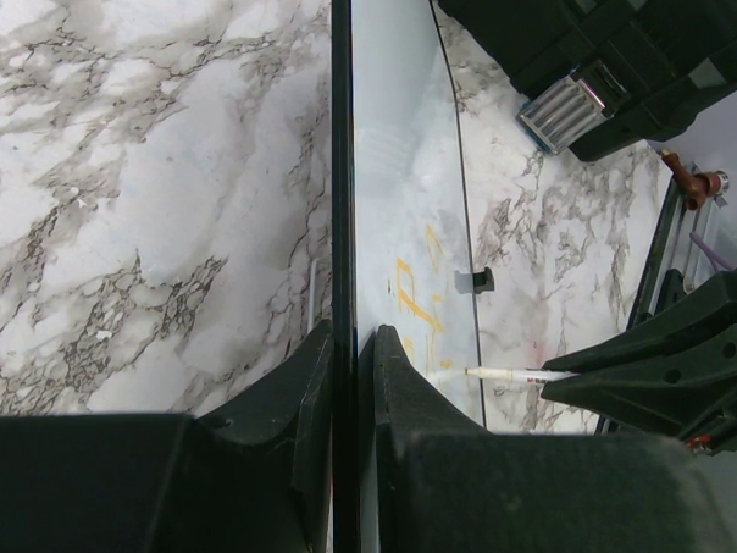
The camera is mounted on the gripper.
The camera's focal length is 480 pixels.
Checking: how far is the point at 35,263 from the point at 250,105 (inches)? 7.5 inches
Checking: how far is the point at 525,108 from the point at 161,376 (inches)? 18.3 inches
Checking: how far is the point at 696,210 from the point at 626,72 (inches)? 13.4 inches
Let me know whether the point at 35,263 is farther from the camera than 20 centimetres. yes
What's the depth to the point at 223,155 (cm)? 35.7 centimetres
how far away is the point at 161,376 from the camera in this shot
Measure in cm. 29.8 centimetres
